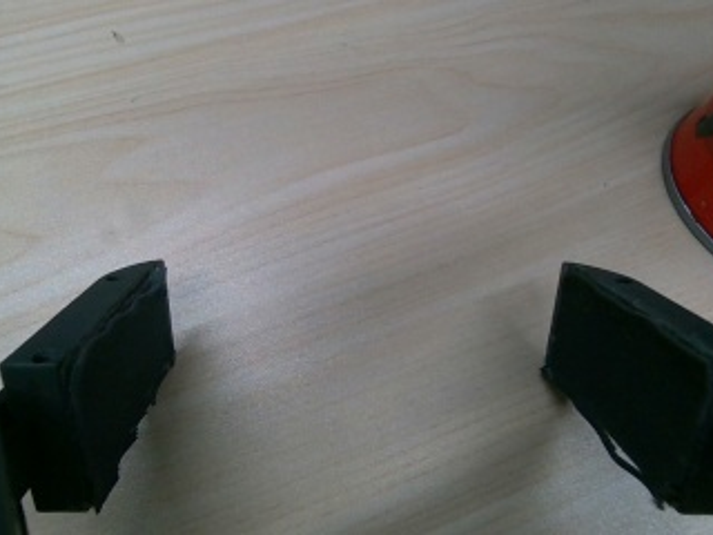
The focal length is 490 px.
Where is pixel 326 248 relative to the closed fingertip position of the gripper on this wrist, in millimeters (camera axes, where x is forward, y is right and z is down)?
(2, -8, -12)

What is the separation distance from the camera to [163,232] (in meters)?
0.115

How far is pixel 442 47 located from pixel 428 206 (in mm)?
61

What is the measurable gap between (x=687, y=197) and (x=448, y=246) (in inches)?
2.42

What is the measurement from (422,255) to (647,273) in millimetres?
53

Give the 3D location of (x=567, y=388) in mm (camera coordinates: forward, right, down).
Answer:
(93, 39, 23)

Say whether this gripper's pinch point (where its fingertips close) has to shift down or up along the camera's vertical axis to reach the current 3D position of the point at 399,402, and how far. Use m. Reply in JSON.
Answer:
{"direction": "down", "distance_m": 0.020}

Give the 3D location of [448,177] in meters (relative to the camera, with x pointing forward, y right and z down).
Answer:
(0.128, 0.024, -0.024)

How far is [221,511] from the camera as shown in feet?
0.288

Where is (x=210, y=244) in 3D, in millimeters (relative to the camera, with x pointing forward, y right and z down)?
(114, -35, -6)

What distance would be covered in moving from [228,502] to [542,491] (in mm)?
59

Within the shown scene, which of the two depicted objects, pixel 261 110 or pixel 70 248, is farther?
pixel 261 110

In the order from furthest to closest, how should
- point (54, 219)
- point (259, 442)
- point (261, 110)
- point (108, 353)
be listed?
1. point (261, 110)
2. point (54, 219)
3. point (259, 442)
4. point (108, 353)

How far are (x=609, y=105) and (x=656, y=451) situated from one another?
0.356ft

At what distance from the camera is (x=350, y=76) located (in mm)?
144

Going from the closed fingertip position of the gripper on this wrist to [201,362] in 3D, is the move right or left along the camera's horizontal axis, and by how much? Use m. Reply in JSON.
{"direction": "left", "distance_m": 0.034}

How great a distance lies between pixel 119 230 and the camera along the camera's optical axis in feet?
0.375

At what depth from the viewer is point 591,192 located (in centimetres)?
12.9

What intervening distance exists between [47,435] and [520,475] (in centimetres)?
8.1

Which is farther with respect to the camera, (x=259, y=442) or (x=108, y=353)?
(x=259, y=442)

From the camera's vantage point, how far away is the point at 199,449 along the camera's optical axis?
9.2cm

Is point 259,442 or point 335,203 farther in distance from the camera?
point 335,203

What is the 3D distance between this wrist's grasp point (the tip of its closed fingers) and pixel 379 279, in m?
0.006

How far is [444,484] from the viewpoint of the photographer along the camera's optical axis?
0.305 feet

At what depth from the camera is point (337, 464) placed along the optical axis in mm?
93

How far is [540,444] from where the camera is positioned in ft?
0.321

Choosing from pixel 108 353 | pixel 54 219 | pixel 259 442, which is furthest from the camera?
pixel 54 219
